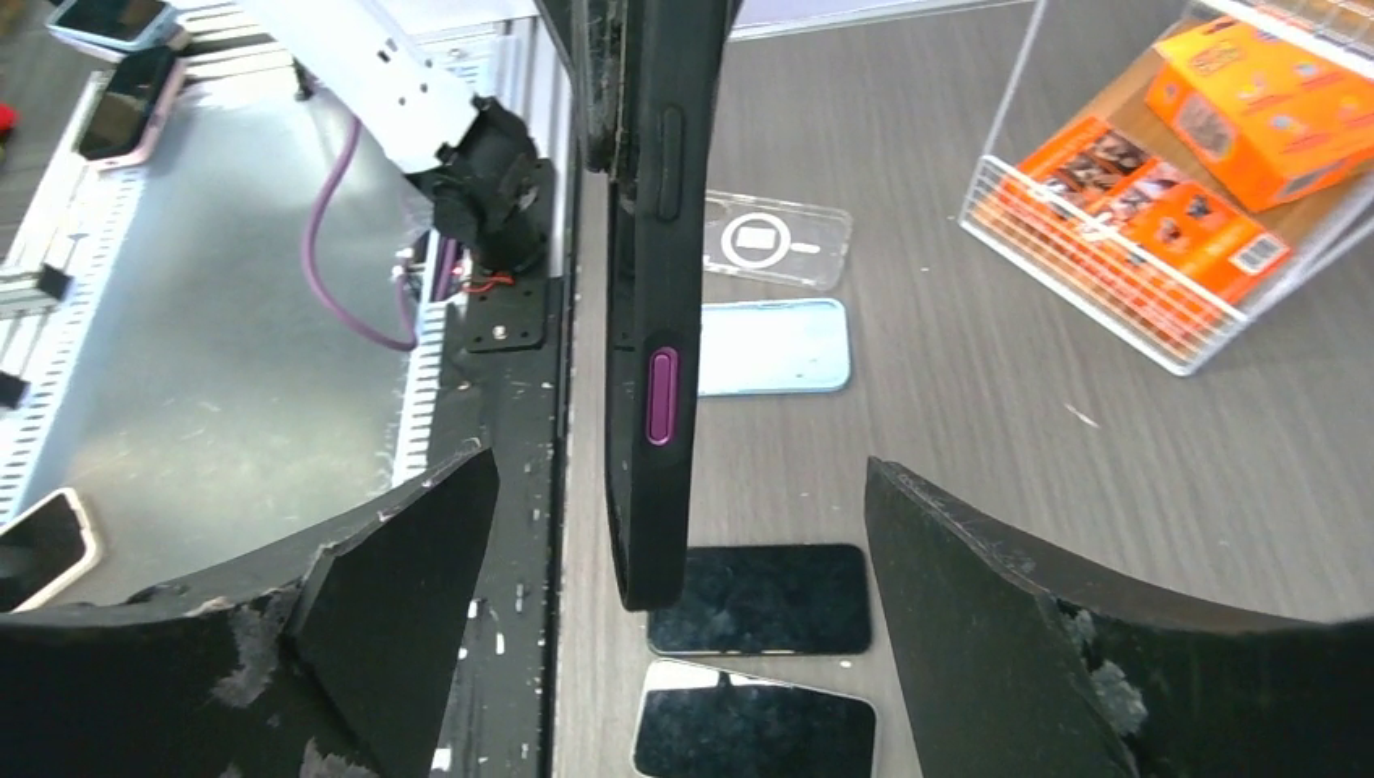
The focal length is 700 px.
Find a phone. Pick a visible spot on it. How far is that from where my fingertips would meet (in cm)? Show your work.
Where the fingertips would meet: pixel (676, 470), depth ≈ 14.9 cm
Phone: pixel (736, 725), depth ≈ 43.5 cm
Forward = object depth - fingertip depth = 43.5 - 14.9 = 28.6 cm
Right of the fingertips ≈ 3.1 cm
Down from the fingertips ≈ 19.1 cm
Distance = √(forward² + right² + down²) = √(28.6² + 3.1² + 19.1²) = 34.5 cm
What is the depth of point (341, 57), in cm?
42.2
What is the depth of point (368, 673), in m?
0.094
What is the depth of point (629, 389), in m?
0.131
